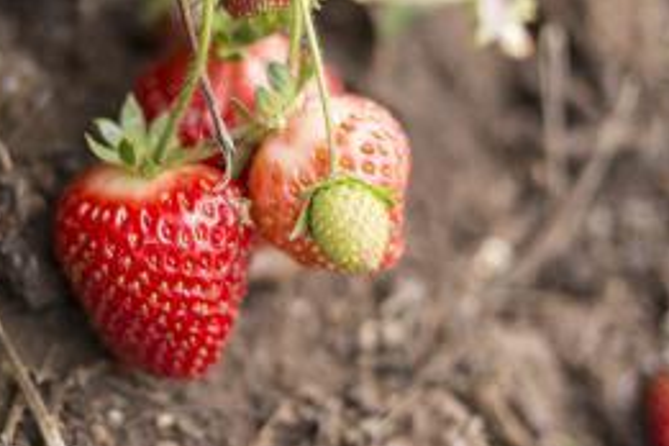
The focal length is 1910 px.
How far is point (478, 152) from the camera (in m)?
0.446
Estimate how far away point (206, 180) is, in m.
0.348
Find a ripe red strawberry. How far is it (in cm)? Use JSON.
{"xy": [157, 262], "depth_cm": 34.4}
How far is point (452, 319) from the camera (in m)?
0.415
